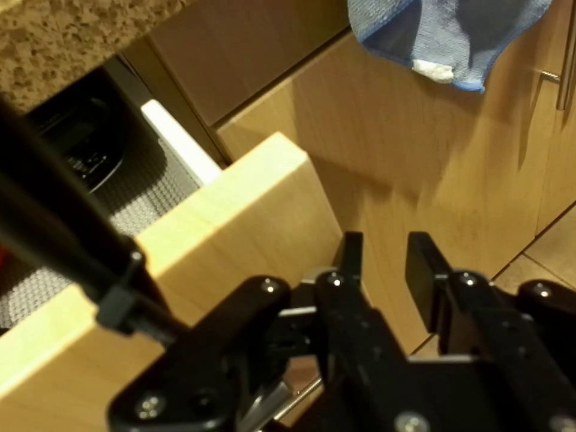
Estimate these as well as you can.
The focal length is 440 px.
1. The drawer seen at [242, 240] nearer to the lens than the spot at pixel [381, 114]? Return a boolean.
True
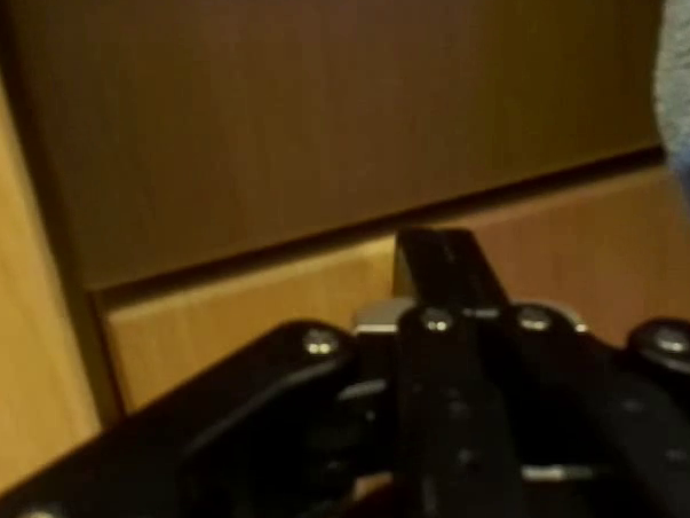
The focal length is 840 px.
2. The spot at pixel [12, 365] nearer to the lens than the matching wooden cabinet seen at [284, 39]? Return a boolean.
True
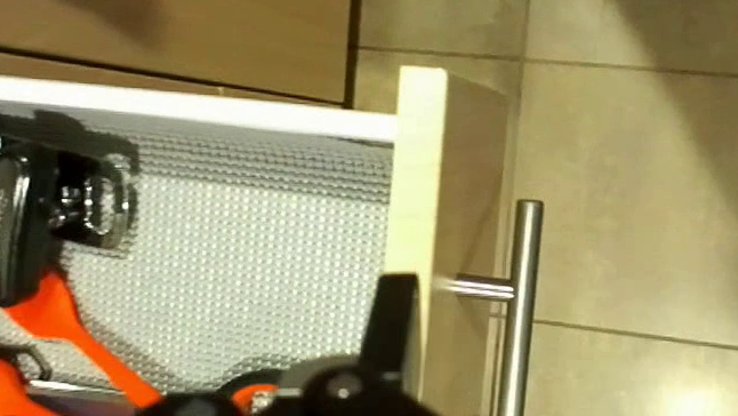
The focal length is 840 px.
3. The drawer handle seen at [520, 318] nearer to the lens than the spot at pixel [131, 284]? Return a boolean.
True
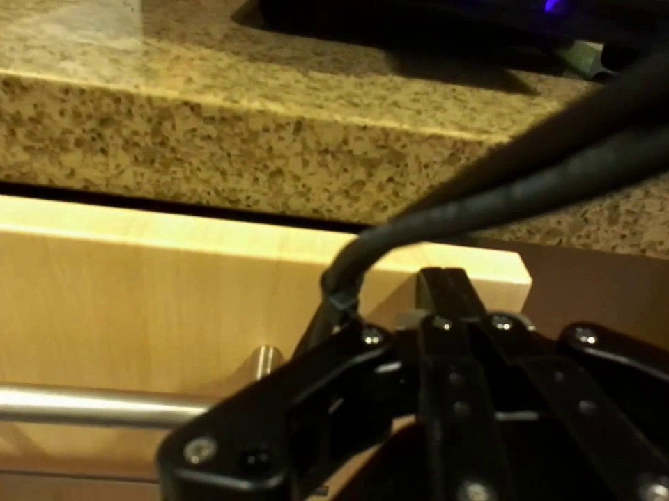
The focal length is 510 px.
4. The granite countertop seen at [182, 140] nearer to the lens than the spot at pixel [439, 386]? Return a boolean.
False
